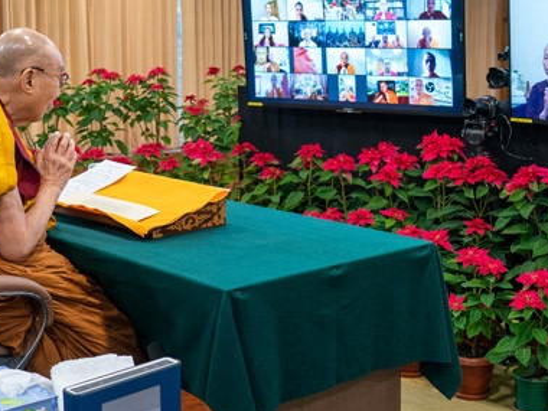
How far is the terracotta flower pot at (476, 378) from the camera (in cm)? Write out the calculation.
Edges: (474, 357), (474, 401)
Actual size ≈ 14.9 cm
Size in pixels = 401 - 357 = 44 px
Focal length ≈ 1000 px
Depth = focal length * actual size / size in pixels = 1000 * 14.9 / 44 = 338.6 cm
